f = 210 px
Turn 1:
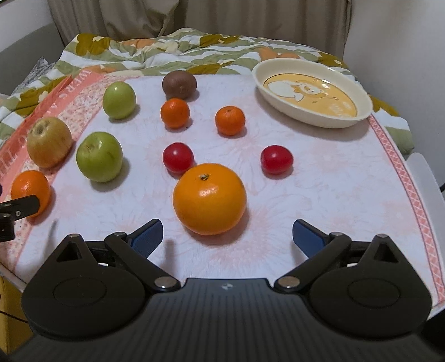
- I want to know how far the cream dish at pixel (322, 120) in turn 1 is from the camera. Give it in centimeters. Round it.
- 23 centimetres
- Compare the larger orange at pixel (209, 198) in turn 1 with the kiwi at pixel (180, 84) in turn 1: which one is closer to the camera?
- The larger orange
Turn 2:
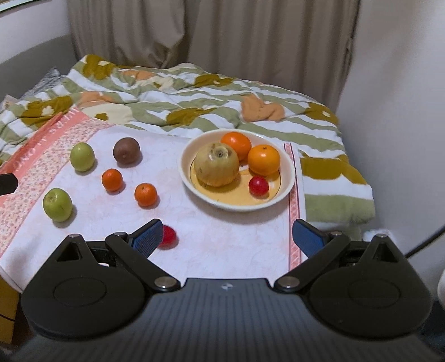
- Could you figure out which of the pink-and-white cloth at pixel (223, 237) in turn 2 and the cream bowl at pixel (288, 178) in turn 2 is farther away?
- The cream bowl
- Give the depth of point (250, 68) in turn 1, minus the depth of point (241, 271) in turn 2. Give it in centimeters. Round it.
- 45 centimetres
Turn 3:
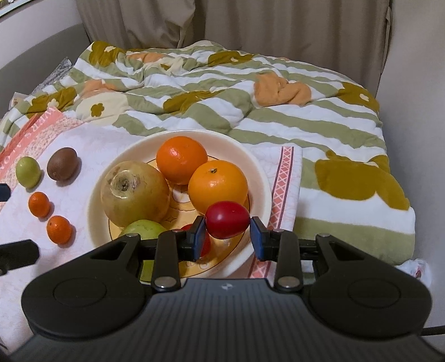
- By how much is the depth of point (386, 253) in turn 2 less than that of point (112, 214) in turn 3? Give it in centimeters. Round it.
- 11 centimetres
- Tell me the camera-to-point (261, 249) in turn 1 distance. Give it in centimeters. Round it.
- 17 centimetres
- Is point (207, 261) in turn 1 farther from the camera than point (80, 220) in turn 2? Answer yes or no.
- No
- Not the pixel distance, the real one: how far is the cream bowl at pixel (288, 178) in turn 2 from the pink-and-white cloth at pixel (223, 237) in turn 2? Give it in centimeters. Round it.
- 15 centimetres
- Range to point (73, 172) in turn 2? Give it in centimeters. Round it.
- 34 centimetres
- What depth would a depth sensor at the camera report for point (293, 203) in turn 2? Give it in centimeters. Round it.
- 34 centimetres
